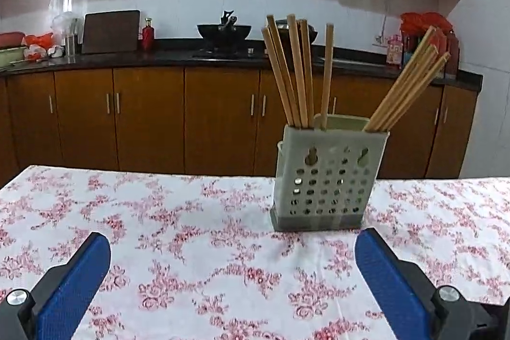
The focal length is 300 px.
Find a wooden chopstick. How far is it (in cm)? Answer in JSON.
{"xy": [267, 35], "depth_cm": 25.4}
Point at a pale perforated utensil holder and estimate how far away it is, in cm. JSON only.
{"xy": [325, 171], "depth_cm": 34.1}
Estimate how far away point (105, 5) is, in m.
1.77
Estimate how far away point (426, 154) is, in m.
1.62
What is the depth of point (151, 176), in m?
0.49
